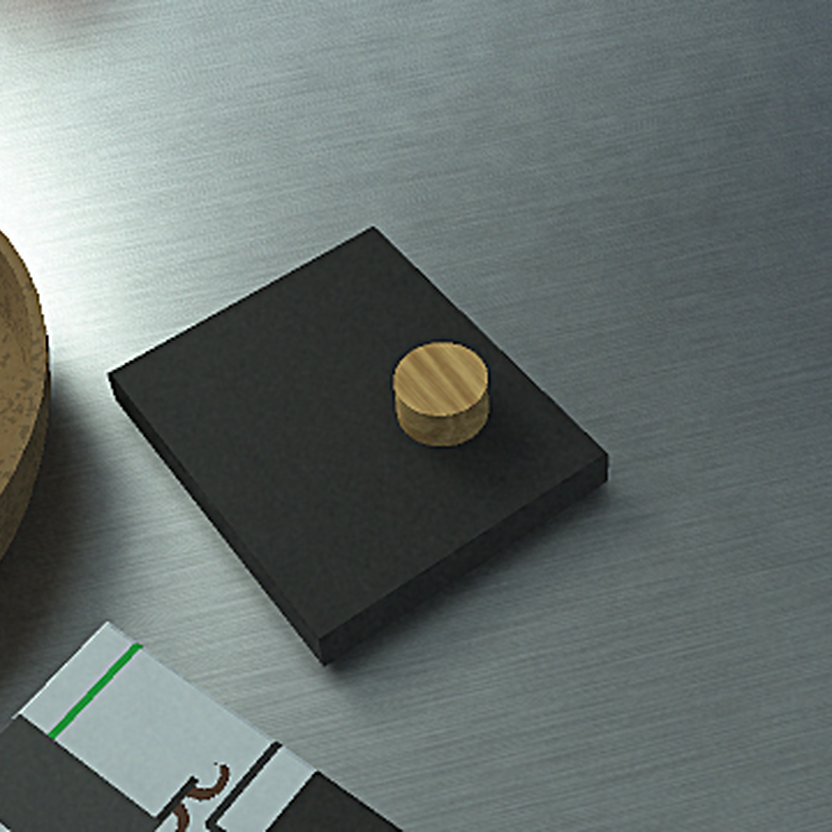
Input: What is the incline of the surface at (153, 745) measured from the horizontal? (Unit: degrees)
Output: 0
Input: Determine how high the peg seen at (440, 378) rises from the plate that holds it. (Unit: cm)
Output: 0.9
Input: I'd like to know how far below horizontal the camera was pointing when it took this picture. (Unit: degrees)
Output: 52
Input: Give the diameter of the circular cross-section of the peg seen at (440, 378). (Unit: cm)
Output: 1.7
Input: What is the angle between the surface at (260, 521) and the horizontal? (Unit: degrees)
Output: 0
